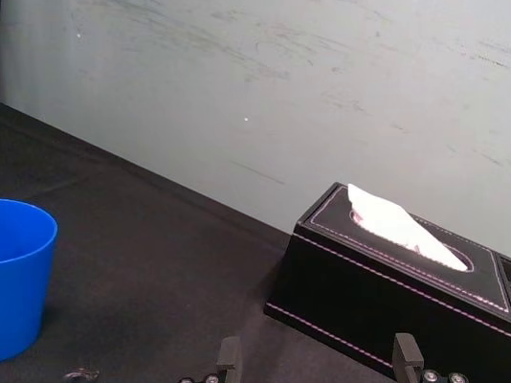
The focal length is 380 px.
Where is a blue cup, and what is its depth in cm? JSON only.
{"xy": [12, 279], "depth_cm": 19.1}
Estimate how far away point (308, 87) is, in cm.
64.5
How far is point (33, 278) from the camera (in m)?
0.203
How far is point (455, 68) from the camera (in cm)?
56.3
